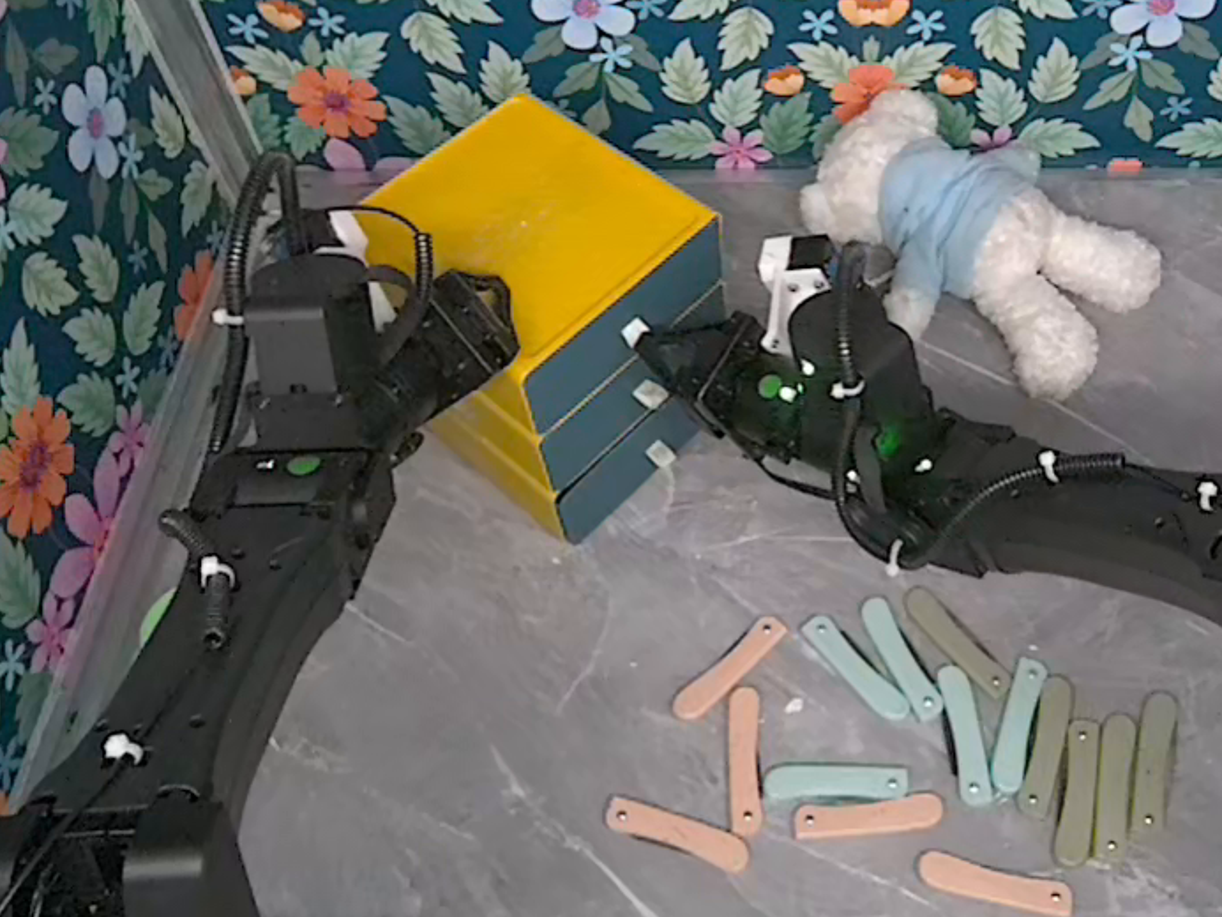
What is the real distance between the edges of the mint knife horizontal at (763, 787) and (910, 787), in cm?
9.8
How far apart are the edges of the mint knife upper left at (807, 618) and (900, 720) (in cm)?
9.5
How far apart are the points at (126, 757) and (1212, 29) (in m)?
0.98
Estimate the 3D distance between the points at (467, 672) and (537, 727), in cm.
6.6
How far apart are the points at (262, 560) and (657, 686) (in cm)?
40.7
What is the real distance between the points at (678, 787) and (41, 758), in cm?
47.1
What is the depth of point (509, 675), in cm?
92.4
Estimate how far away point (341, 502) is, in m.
0.60
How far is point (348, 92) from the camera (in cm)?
118.2
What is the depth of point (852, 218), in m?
1.12
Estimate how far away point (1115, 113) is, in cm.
120.6
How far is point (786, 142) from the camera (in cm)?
122.9
